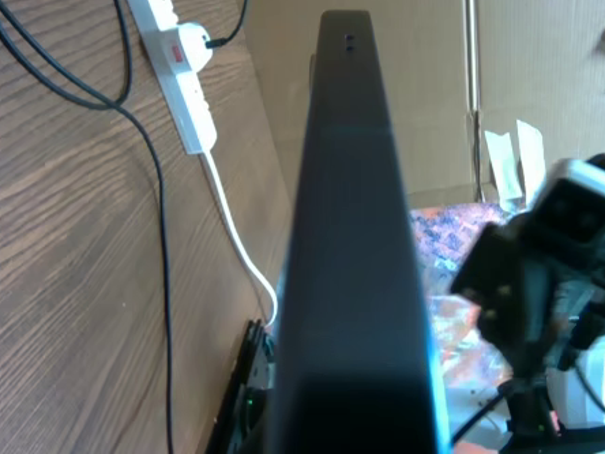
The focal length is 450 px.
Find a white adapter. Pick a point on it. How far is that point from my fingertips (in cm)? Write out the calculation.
Where the fingertips would meet: pixel (347, 366), depth ≈ 9.5 cm
White adapter: pixel (179, 53), depth ≈ 48.1 cm
Forward = object depth - fingertip depth = 48.1 - 9.5 = 38.6 cm
Right of the fingertips ≈ -18.7 cm
Down from the fingertips ≈ -20.3 cm
Distance = sqrt(forward^2 + right^2 + down^2) = sqrt(38.6^2 + (-18.7)^2 + (-20.3)^2) = 47.5 cm
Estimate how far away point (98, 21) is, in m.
0.42
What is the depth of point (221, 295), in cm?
60.8
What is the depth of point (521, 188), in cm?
102.2
